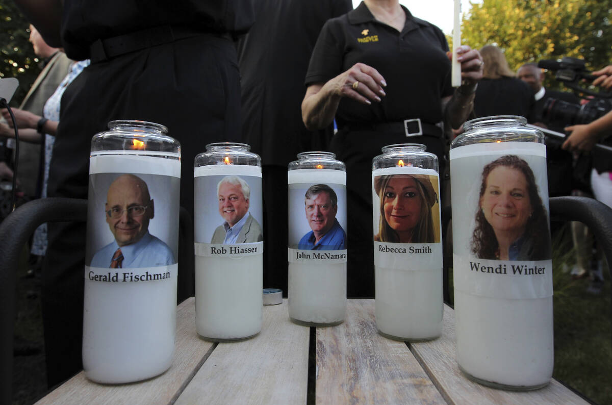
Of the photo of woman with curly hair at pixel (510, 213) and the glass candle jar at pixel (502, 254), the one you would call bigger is the glass candle jar.
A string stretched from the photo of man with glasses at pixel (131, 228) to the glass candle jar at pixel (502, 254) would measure 289 millimeters.
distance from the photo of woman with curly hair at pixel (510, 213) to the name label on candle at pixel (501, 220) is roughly 9 millimeters
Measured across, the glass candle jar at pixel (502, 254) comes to 73 millimeters.
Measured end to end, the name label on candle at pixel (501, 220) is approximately 119 millimeters.
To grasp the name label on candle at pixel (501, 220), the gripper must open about 73 millimeters.
